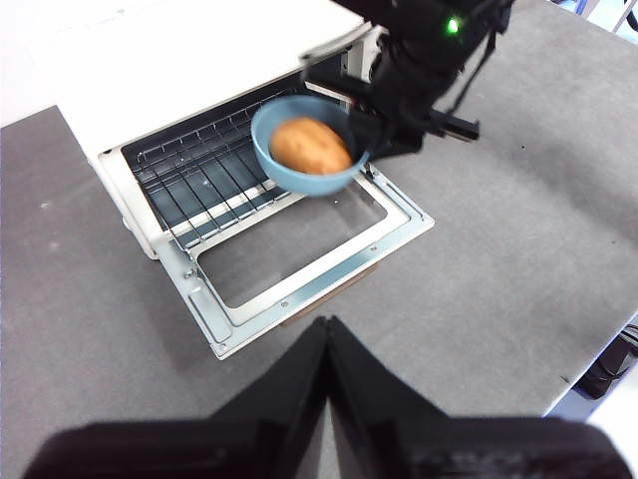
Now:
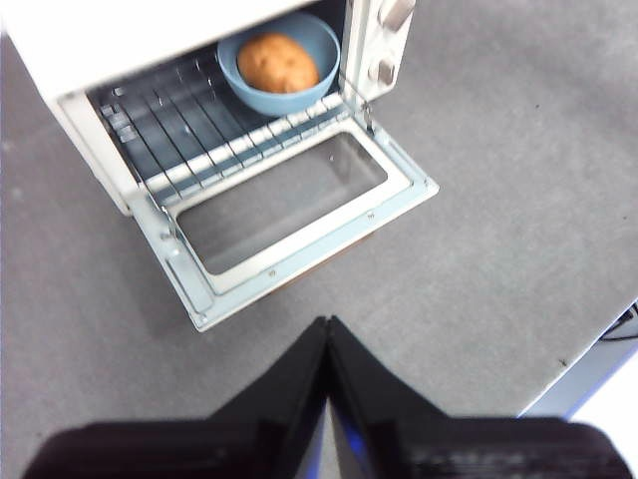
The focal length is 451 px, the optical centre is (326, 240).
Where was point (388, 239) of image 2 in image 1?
[391, 271]
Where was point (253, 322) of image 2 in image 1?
[269, 353]
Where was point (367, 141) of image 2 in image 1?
[368, 184]
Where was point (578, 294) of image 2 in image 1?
[575, 315]
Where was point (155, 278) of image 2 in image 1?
[178, 316]
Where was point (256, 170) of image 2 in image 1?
[268, 212]
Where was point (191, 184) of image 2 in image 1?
[212, 228]
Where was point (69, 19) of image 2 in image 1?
[107, 92]
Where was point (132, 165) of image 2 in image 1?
[159, 214]
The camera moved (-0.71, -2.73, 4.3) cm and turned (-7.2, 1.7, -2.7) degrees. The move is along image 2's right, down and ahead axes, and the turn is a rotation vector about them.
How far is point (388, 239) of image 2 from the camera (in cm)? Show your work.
Match in image 1: (391, 271)
Lens distortion: small
Corrected for the turn = (391, 271) rotated by (7.2, -1.7, 2.7) degrees = (377, 217)
Parallax in y = 217 - 239 = -22 px
Pixels from centre = 217 - 240 = -23 px
Depth = (focal length * move down - pixels from centre * move ahead) / parallax = (451 * (-2.73) - (-23) * 4.3) / (-22) = (-1231.23 - (-98.9)) / (-22) = -1132.33 / (-22) = 51.5 cm
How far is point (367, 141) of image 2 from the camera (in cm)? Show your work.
Match in image 1: (368, 184)
Lens distortion: small
Corrected for the turn = (368, 184) rotated by (7.2, -1.7, 2.7) degrees = (359, 127)
Parallax in y = 127 - 141 = -14 px
Pixels from centre = 127 - 240 = -113 px
Depth = (focal length * move down - pixels from centre * move ahead) / parallax = (451 * (-2.73) - (-113) * 4.3) / (-14) = (-1231.23 - (-485.9)) / (-14) = -745.33 / (-14) = 53.2 cm
